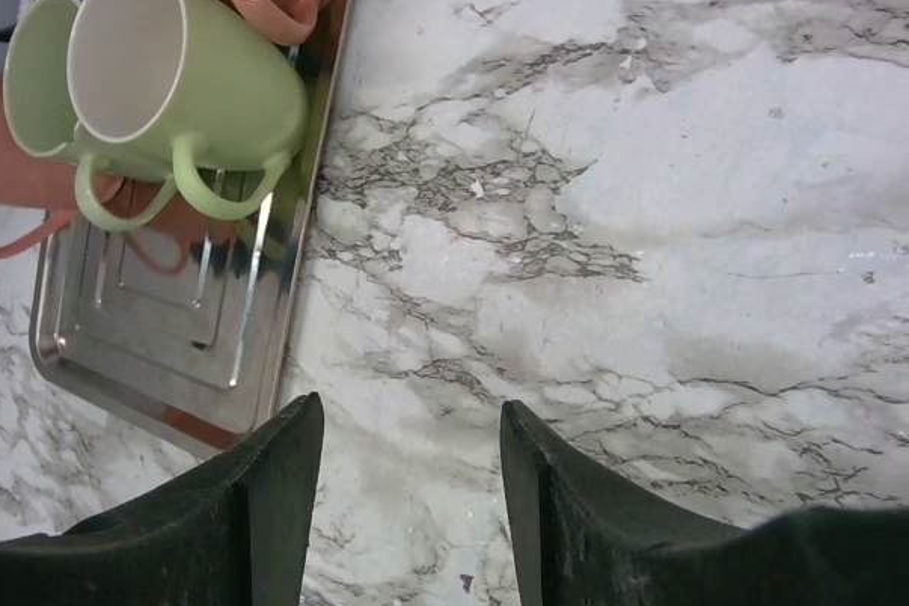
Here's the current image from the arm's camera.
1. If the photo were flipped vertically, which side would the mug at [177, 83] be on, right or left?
left
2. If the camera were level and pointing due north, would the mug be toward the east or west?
west
